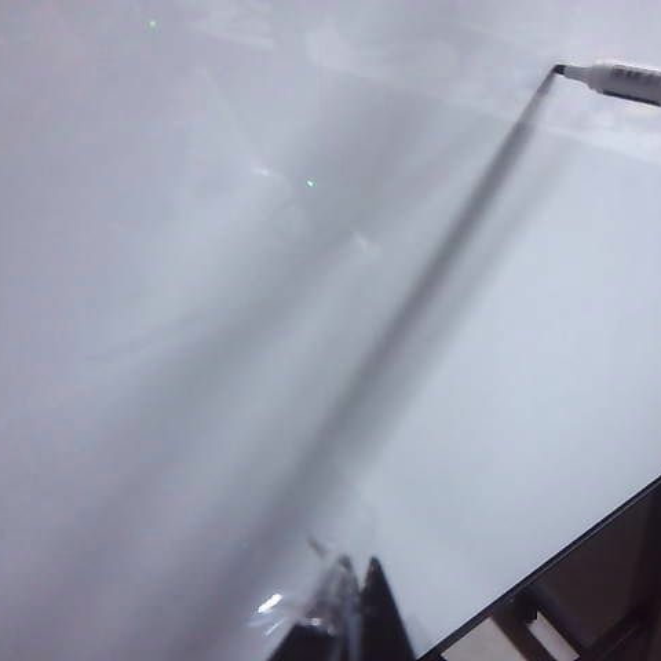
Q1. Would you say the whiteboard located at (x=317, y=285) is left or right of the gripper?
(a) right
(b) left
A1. b

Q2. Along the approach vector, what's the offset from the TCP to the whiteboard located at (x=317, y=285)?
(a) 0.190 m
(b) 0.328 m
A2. a

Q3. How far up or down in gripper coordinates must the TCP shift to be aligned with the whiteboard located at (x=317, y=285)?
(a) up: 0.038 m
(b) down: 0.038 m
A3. b

